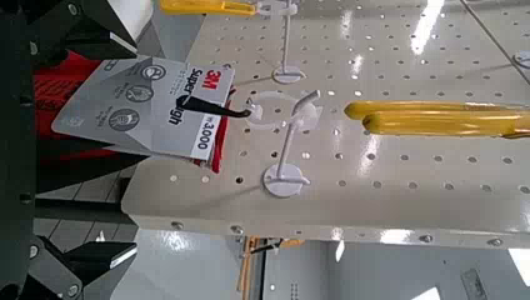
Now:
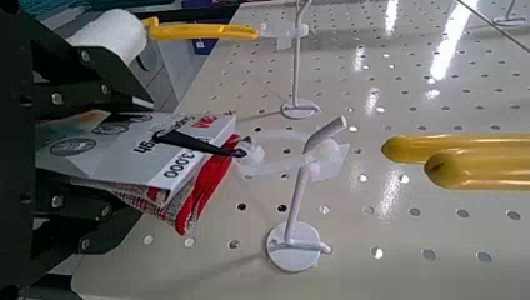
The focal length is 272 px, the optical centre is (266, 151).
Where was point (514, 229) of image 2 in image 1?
[436, 167]
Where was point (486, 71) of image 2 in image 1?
[445, 44]
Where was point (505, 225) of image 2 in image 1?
[431, 165]
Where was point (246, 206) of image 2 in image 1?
[247, 153]
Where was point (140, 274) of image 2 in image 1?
[172, 201]
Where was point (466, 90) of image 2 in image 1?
[425, 61]
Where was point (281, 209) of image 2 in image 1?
[274, 155]
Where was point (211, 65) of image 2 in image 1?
[208, 30]
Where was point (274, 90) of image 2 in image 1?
[266, 57]
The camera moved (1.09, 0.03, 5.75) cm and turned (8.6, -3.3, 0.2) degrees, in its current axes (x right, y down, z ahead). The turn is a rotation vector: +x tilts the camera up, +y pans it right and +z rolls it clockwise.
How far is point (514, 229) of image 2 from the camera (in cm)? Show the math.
Match in image 1: (436, 167)
Lens distortion: small
With the camera's turn undone = (436, 167) rotated by (-8.6, 3.3, -0.2) degrees = (463, 209)
Disparity in x = 463 - 514 = -51 px
Pixels from centre = 463 - 266 = 197 px
Depth = (focal length * move right - pixels from centre * move ahead) / disparity = (272 * 1.09 - 197 * 5.75) / (-51) = (296.48 - 1132.75) / (-51) = -836.27 / (-51) = 16.4 cm
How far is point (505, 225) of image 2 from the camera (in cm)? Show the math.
Match in image 1: (431, 165)
Lens distortion: small
With the camera's turn undone = (431, 165) rotated by (-8.6, 3.3, -0.2) degrees = (457, 207)
Disparity in x = 457 - 505 = -48 px
Pixels from centre = 457 - 266 = 191 px
Depth = (focal length * move right - pixels from centre * move ahead) / disparity = (272 * 1.09 - 191 * 5.75) / (-48) = (296.48 - 1098.25) / (-48) = -801.77 / (-48) = 16.7 cm
